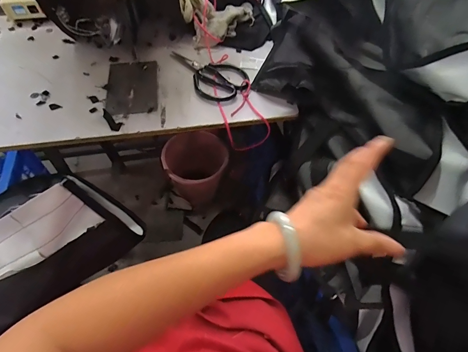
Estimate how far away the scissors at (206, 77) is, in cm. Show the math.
Opposite edges: (172, 55), (245, 72)
True size across the line of sight: about 15.0 cm
Size in the image = sqrt((245 - 172)^2 + (72 - 55)^2) = 75 px
Focal length: about 300 px
Distance from the camera = focal length * true size / size in the image = 300 * 15.0 / 75 = 60.0 cm
